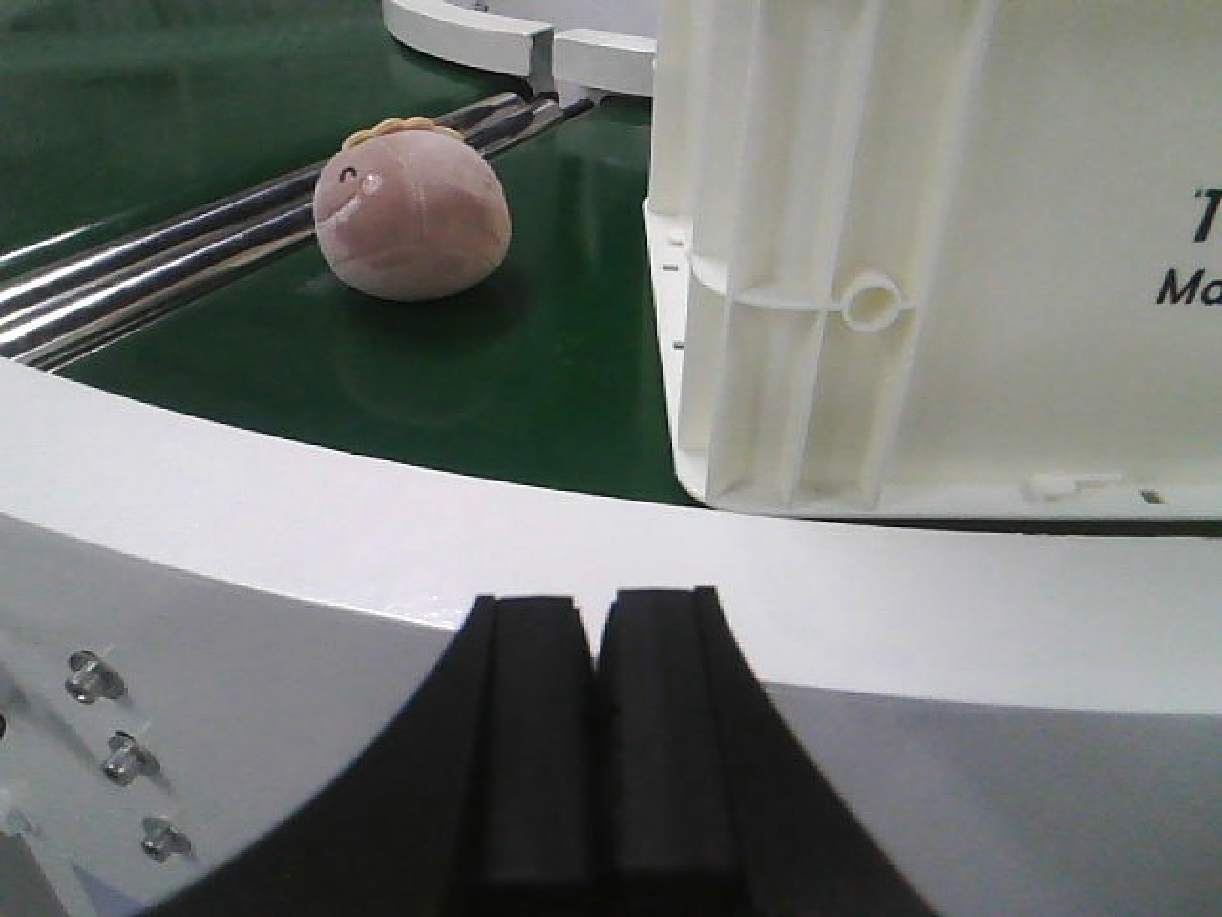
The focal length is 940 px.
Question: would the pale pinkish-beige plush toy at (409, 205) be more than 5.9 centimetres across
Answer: yep

